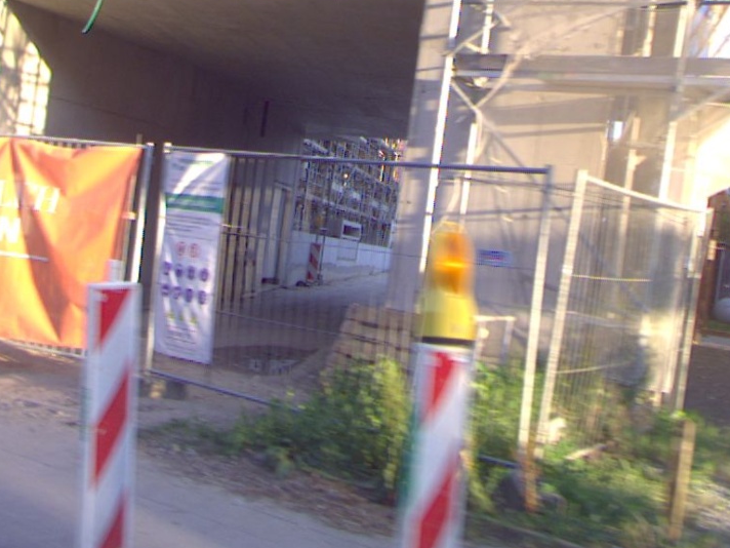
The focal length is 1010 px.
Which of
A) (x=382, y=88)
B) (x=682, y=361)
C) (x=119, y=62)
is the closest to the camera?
(x=682, y=361)

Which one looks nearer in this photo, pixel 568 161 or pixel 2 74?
pixel 568 161

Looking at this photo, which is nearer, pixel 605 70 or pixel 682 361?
pixel 605 70

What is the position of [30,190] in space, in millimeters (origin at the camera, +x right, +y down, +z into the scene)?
(-2930, -708, 8662)

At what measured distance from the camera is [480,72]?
30.4 ft

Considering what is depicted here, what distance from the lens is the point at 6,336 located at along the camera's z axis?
8753 mm

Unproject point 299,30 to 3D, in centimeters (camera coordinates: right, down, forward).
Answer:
(-89, -317, 1353)

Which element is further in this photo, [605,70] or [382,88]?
[382,88]

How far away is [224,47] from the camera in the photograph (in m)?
15.6

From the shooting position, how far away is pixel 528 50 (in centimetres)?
910

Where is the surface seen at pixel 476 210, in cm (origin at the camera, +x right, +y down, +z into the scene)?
(112, -62, 1037)

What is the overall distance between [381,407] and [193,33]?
9.44 m

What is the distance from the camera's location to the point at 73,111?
15.5m

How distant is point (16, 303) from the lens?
8657 millimetres

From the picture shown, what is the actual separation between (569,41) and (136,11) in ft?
22.6

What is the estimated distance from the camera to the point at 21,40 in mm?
14397

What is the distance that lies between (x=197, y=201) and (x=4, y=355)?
2973 millimetres

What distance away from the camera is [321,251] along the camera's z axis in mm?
28419

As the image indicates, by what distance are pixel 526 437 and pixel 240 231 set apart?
49.7ft

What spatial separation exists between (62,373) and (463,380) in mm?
6515

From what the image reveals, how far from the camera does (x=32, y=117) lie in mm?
14777

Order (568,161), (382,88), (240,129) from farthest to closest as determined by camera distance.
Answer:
(240,129), (382,88), (568,161)

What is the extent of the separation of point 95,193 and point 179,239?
98cm
